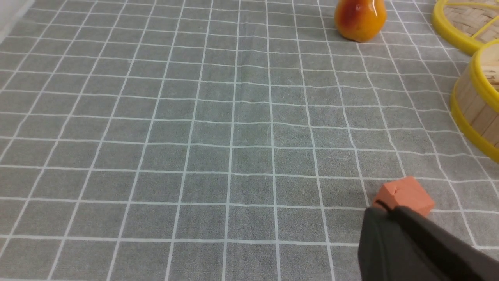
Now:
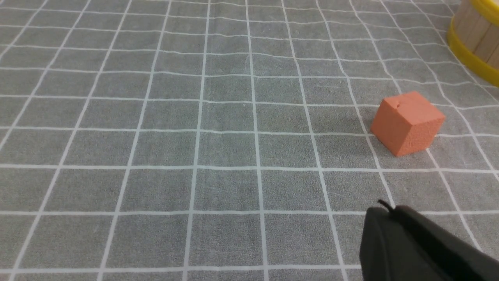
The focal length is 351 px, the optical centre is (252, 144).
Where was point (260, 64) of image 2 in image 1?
[279, 134]
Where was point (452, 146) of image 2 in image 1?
[442, 221]
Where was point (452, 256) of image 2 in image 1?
on the gripper
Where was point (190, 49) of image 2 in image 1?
[220, 118]
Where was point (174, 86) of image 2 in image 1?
[207, 157]
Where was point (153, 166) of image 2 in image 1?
[192, 239]
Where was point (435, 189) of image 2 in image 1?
hidden
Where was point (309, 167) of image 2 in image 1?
[319, 241]
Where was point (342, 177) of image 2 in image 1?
[346, 252]
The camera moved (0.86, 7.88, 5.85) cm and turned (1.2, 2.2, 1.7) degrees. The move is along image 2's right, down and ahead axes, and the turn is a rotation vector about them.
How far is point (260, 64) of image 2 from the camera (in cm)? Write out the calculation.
Same point in image 1: (279, 134)
Lens distortion: small
Corrected for the turn = (279, 134) rotated by (-1.2, -2.2, -1.7) degrees = (265, 141)
Shift in y = 141 - 64 = 77 px
Pixels from centre = 141 - 144 = -3 px
Depth = (focal length * move down - pixels from centre * move ahead) / shift = (351 * 7.88 - (-3) * 5.85) / 77 = (2765.88 - (-17.55)) / 77 = 2783.43 / 77 = 36.1 cm
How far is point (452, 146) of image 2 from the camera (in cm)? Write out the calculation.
Same point in image 1: (442, 221)
Lens distortion: small
Corrected for the turn = (442, 221) rotated by (-1.2, -2.2, -1.7) degrees = (428, 222)
Shift in y = 222 - 146 = 76 px
Pixels from centre = 222 - 144 = 78 px
Depth = (focal length * move down - pixels from centre * move ahead) / shift = (351 * 7.88 - 78 * 5.85) / 76 = (2765.88 - 456.3) / 76 = 2309.58 / 76 = 30.4 cm
